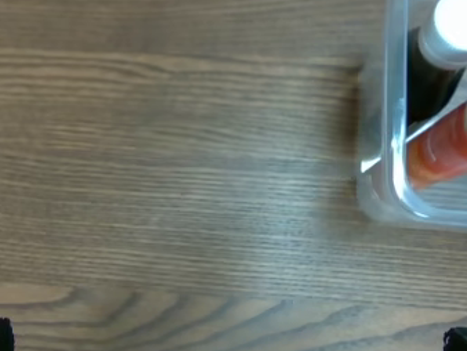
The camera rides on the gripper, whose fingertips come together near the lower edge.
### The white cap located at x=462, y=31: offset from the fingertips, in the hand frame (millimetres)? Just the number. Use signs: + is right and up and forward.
+99, +48, +125

